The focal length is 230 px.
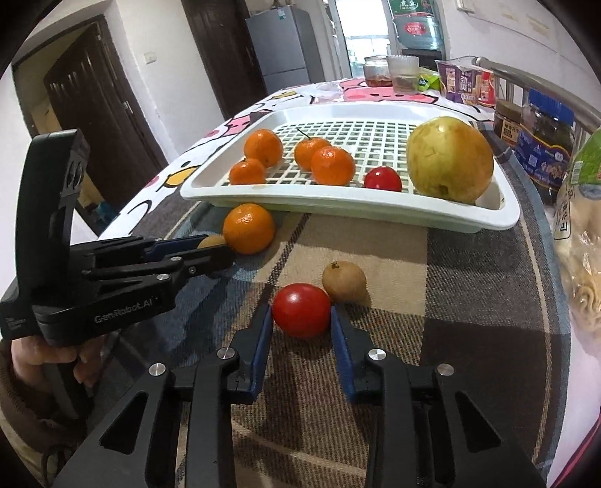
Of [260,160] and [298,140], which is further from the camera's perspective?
[298,140]

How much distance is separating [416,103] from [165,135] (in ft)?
5.286

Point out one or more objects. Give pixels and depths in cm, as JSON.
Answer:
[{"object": "red tomato", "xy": [301, 310], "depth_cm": 11.0}]

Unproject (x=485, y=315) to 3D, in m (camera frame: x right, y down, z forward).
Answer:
(0.114, 0.039, 0.103)

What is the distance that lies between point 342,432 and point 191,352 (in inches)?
4.15

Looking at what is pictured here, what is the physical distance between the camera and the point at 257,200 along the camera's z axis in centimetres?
17.5

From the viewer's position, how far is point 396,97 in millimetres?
421

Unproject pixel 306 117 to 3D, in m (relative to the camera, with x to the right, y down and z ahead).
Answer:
(0.013, -0.218, 0.333)

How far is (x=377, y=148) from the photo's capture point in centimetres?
23.1

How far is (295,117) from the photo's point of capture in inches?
13.41

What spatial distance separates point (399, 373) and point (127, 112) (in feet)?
6.500

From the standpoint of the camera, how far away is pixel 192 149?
44.7cm

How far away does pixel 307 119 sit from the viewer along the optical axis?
1.096 feet

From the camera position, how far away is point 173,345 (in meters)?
0.136

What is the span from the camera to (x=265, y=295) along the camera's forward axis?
0.493 ft

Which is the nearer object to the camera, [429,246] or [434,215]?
[434,215]

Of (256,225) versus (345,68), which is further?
(345,68)

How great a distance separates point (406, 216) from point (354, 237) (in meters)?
0.041
